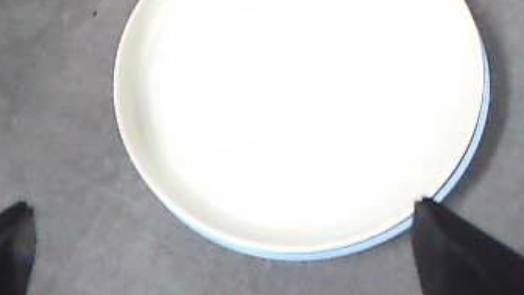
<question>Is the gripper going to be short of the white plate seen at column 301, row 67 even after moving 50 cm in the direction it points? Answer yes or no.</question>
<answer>No</answer>
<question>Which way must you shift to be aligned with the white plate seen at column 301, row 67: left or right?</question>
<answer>Right</answer>
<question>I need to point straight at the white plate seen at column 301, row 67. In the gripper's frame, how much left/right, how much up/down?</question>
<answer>Right by 4.6 cm, then down by 8.6 cm</answer>
